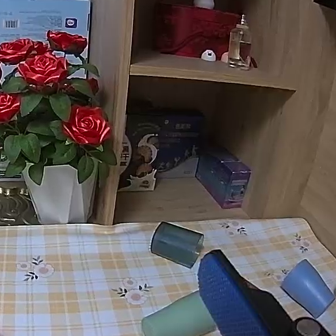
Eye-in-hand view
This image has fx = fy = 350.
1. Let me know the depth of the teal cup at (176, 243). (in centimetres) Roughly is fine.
68
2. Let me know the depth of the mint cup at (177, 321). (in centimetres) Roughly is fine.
49
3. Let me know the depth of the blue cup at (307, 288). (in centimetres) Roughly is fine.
62
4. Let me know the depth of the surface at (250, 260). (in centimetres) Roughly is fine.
75
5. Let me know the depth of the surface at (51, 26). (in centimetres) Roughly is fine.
79
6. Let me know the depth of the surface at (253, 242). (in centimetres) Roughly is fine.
81
